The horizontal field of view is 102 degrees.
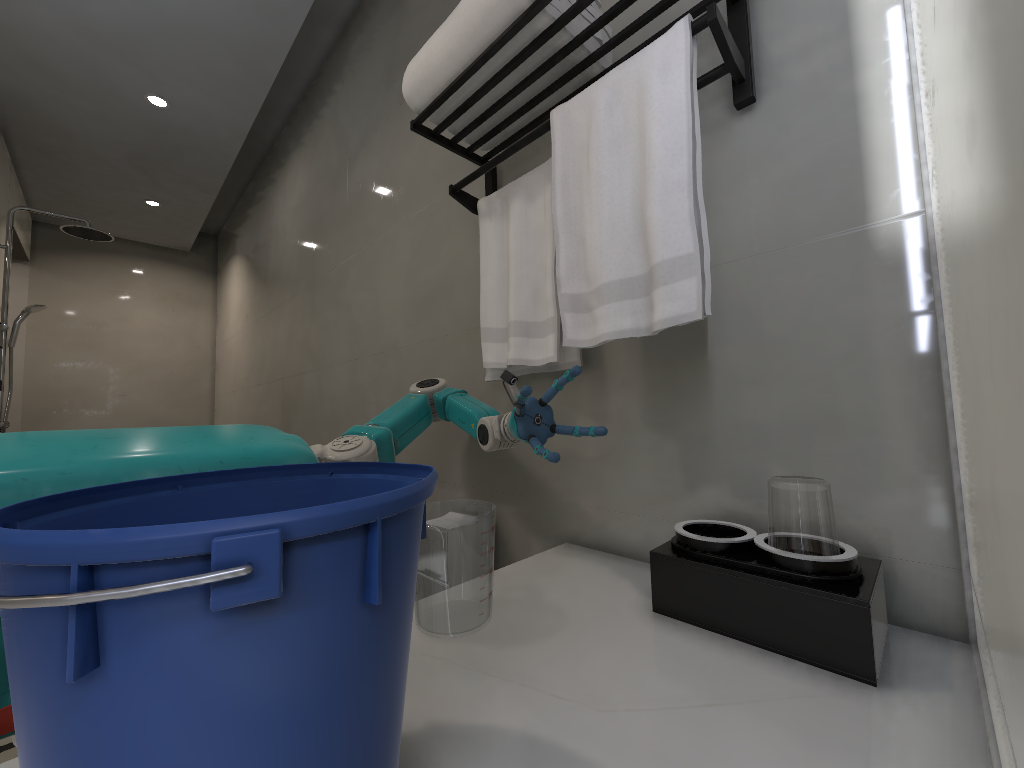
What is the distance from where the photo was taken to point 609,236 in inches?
24.93

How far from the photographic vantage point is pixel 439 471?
1.194 meters

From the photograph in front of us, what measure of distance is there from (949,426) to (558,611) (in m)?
0.520

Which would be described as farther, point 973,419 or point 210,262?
point 210,262

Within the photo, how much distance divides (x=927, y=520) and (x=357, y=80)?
215.0 cm

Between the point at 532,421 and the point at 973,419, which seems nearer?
the point at 973,419

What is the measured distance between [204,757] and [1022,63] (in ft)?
1.135

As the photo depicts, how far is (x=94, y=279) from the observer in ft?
10.377

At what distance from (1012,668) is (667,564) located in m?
0.366

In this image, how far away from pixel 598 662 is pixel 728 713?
12.8 cm

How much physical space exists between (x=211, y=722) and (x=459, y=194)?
986 millimetres

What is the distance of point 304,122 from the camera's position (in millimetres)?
2132

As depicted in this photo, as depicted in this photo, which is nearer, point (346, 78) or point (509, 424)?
point (509, 424)

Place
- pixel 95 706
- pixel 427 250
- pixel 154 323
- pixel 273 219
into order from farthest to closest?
pixel 154 323 → pixel 273 219 → pixel 427 250 → pixel 95 706

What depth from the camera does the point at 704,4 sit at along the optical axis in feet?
2.118

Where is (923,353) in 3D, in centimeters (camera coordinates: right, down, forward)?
(49.3, -3.7, 49.4)

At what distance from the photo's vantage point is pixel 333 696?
0.700ft

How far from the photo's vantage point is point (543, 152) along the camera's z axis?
94.1 centimetres

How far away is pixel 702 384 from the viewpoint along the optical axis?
0.676m

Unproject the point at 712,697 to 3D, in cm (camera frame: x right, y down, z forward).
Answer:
(18.9, 29.5, 38.9)

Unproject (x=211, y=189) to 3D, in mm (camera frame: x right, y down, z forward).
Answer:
(-1922, -1244, 2638)

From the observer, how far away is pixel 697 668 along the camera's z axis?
43.3cm

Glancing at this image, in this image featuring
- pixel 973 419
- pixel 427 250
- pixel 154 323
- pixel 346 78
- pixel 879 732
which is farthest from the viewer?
pixel 154 323
